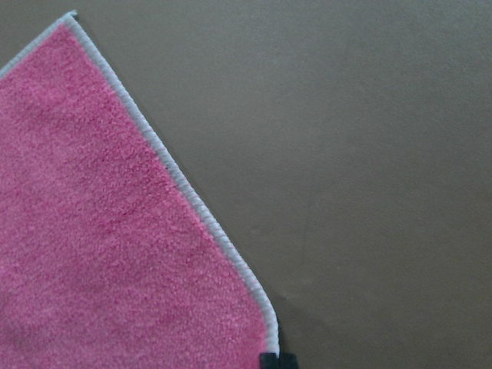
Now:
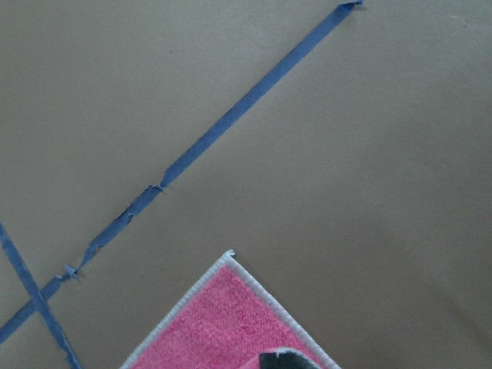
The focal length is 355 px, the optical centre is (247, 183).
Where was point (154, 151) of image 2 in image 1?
out of view
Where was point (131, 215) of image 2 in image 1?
out of view
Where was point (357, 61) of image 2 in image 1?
out of view
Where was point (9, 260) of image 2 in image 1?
out of view
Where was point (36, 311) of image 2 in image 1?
out of view
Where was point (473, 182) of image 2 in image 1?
out of view
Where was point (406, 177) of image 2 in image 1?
out of view
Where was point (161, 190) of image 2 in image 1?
out of view
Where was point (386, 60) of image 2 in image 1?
out of view
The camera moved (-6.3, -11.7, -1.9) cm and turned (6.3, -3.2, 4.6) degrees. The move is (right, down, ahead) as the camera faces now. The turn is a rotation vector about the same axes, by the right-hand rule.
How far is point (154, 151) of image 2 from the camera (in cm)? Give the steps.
Same point in image 1: out of view, so can't triangulate
Estimated depth ≈ 26.7 cm
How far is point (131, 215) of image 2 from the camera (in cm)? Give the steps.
Same point in image 1: out of view, so can't triangulate
Estimated depth ≈ 26.4 cm
